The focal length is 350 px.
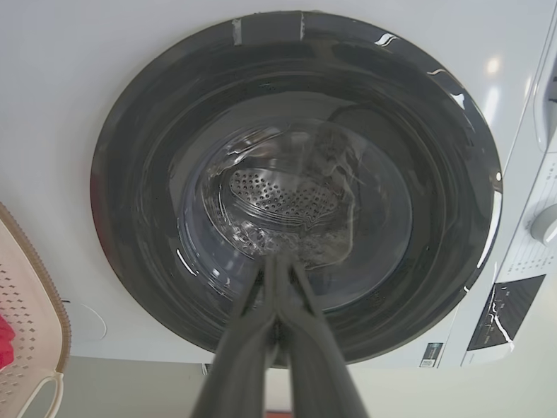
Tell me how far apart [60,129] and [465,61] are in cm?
48.1

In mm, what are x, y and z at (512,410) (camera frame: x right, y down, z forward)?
(617, 531, 855)

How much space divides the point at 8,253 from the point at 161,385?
82.3 cm

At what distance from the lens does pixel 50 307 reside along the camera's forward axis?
0.485 meters

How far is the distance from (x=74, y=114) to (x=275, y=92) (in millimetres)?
249

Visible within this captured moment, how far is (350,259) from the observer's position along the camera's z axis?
20.16 inches

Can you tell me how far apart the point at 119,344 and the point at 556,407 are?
105.9cm

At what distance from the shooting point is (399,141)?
1.292 feet

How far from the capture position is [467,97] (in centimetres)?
37.4

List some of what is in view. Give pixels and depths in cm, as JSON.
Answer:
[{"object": "basket", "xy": [20, 278], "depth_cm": 47.0}]

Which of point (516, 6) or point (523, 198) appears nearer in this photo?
point (516, 6)

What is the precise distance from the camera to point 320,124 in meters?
0.413

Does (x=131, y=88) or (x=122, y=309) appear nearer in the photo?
(x=131, y=88)

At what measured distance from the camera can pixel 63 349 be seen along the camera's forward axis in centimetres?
49.5

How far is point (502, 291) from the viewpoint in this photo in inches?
21.36

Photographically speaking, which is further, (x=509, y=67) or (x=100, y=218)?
(x=100, y=218)

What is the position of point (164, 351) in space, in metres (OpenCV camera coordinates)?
(-0.218, 0.271, 0.643)

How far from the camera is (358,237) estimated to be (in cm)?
49.3
